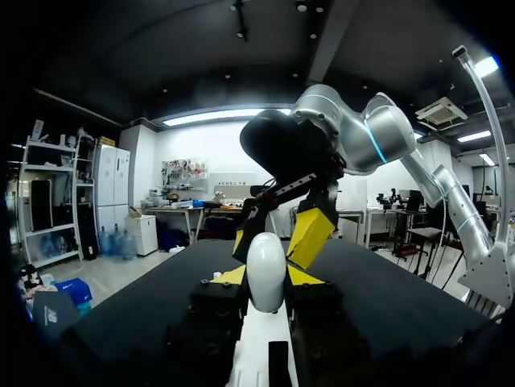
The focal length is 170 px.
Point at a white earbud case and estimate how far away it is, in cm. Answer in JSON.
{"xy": [265, 270], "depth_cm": 9.0}
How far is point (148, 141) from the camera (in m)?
2.929
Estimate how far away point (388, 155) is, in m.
0.247
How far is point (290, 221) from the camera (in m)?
3.039
